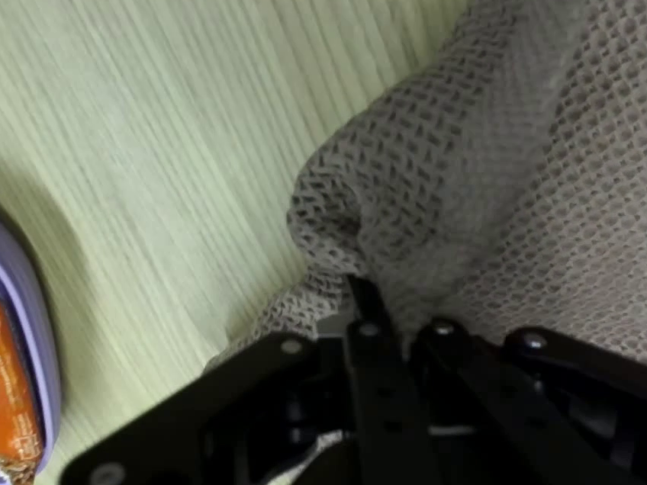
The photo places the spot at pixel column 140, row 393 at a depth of 0.285 m.
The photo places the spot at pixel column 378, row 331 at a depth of 0.121 m.
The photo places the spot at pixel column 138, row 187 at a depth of 0.230 m.
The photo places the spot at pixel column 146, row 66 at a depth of 0.206 m.
